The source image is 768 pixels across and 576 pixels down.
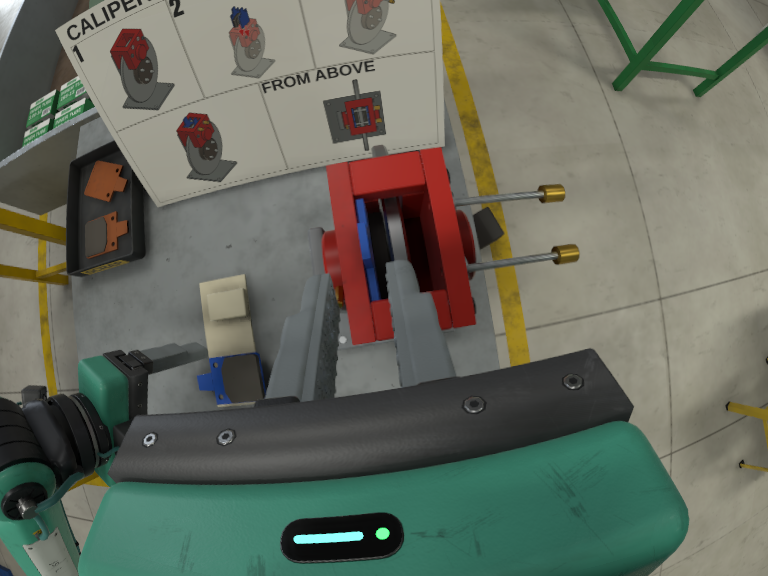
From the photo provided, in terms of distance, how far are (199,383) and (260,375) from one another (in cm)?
9.2

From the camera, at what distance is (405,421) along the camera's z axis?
0.07m

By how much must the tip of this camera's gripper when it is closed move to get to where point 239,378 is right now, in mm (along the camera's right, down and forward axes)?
(-169, 112, 285)

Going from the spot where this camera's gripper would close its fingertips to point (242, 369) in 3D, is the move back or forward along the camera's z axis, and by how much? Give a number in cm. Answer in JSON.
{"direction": "forward", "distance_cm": 28.5}

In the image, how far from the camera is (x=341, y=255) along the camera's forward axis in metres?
0.22

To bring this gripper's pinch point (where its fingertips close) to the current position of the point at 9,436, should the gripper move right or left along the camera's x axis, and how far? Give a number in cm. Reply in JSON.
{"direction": "left", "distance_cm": 23.8}

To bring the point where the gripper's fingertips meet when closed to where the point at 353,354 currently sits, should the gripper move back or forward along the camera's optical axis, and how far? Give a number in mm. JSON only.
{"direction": "forward", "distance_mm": 313}

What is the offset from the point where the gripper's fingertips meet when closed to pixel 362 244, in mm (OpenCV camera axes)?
(-2, -23, 39)

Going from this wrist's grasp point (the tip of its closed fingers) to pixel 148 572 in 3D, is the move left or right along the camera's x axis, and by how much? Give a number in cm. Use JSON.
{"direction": "left", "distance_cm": 3.0}

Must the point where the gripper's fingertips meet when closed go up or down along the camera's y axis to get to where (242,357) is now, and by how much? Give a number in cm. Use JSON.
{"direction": "down", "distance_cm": 8.5}

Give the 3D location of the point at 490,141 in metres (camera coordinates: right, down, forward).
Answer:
(0.374, -0.514, 1.265)

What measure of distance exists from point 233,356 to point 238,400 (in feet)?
0.18

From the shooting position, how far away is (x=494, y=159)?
1259 mm

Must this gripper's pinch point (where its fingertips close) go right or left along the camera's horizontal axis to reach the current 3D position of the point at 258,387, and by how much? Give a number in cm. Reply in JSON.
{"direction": "left", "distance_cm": 14.4}

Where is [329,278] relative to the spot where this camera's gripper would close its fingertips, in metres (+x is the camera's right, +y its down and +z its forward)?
(-0.013, -0.004, -0.008)

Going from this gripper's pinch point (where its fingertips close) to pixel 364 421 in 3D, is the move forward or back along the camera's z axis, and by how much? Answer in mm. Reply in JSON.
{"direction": "back", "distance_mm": 93}

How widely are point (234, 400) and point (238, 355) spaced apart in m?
0.06

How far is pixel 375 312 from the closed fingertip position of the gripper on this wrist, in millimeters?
58

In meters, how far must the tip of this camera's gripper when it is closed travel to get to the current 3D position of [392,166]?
0.10

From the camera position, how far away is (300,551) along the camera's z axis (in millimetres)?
48
